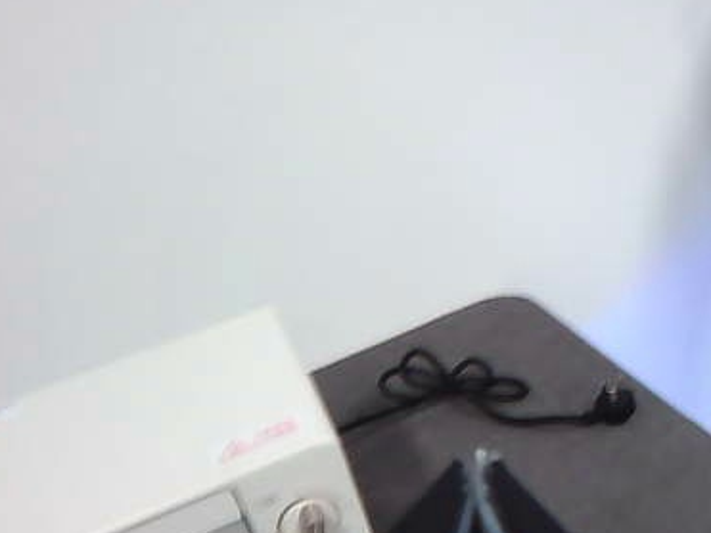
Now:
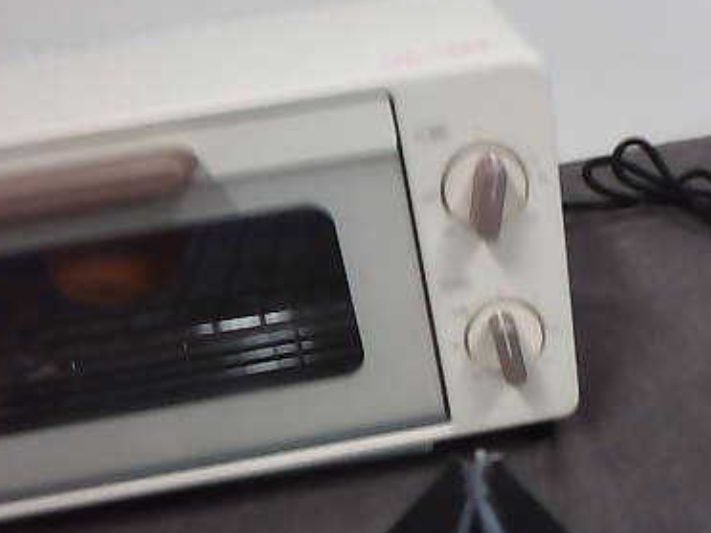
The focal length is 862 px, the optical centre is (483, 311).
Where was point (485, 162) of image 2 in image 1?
[307, 514]
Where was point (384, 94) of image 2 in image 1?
[228, 489]
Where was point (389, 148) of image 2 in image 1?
[237, 519]
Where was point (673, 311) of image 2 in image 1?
hidden
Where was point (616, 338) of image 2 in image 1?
out of view
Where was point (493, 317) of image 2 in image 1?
out of view
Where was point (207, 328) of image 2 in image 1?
out of view
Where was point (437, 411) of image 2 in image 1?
out of view
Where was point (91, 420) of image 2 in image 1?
out of view
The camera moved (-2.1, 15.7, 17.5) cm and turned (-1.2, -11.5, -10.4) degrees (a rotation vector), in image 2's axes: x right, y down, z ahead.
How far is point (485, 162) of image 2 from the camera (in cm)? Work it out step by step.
Same point in image 1: (307, 514)
Lens distortion: small
Without the rotation = (307, 514) rotated by (1.2, 11.5, 10.4) degrees = (451, 472)
Disparity in y = 472 − 162 = 310 px
Pixels from centre = 472 − 311 = 161 px
Depth = (focal length × move down − pixels from centre × move ahead) / disparity = (862 × 15.7 − 161 × 17.5) / 310 = (13533.4 − 2817.5) / 310 = 10715.9 / 310 = 34.6 cm
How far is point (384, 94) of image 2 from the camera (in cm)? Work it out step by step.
Same point in image 1: (228, 489)
Lens distortion: small
Without the rotation = (228, 489) rotated by (1.2, 11.5, 10.4) degrees = (383, 432)
Disparity in y = 432 − 94 = 338 px
Pixels from centre = 432 − 311 = 121 px
Depth = (focal length × move down − pixels from centre × move ahead) / disparity = (862 × 15.7 − 121 × 17.5) / 338 = (13533.4 − 2117.5) / 338 = 11415.9 / 338 = 33.8 cm
